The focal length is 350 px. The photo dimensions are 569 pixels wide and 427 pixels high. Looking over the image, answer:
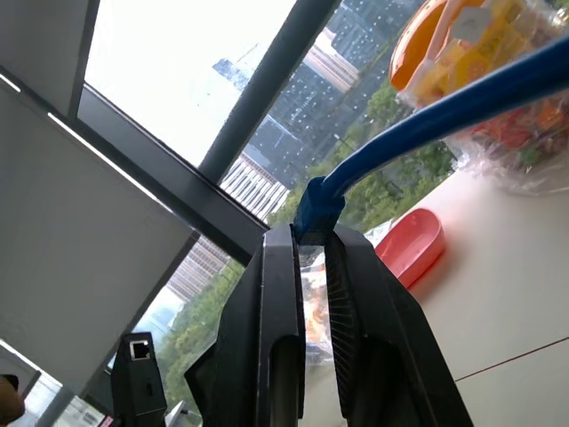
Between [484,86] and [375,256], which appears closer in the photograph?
[484,86]

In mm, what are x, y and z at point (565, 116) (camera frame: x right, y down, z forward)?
(265, -89, 321)

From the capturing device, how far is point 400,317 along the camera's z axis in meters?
0.066

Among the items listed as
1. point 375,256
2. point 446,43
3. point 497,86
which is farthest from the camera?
point 446,43

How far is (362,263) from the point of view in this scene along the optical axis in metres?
0.078

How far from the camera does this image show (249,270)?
0.079m

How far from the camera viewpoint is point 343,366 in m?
0.070

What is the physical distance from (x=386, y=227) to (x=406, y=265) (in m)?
0.110

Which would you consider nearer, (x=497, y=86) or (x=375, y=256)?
(x=497, y=86)

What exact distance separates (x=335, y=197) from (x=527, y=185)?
0.352 m

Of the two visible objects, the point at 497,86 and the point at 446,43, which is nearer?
the point at 497,86

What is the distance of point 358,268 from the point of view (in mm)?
76

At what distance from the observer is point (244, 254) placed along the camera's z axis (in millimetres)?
933

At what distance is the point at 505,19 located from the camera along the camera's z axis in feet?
1.042

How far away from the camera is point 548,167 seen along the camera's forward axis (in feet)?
1.081

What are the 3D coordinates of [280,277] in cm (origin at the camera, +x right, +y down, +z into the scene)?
(0.0, 1.3, 7.3)

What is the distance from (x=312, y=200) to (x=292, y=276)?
0.061 feet

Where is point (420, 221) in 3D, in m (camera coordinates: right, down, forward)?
(0.213, 0.012, 0.527)

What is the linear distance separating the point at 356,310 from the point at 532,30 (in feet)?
1.248

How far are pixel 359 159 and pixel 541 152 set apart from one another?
360 millimetres

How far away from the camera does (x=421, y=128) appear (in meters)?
0.064

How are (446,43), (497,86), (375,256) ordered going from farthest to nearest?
(446,43) → (375,256) → (497,86)
